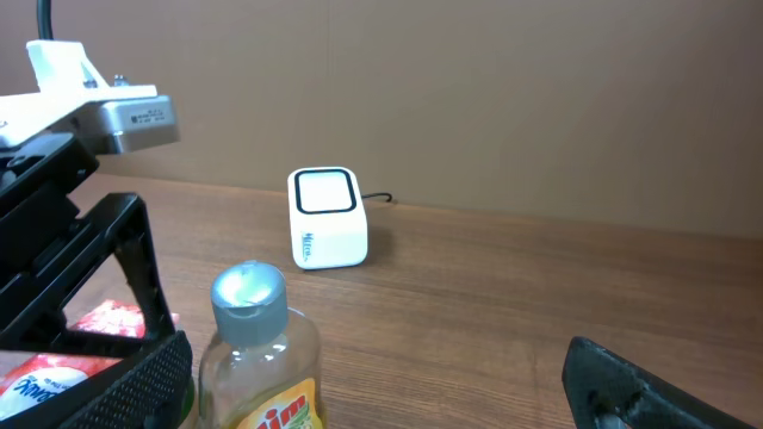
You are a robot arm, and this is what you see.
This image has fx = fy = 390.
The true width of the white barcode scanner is 9.0 centimeters.
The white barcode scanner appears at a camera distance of 46.4 centimeters.
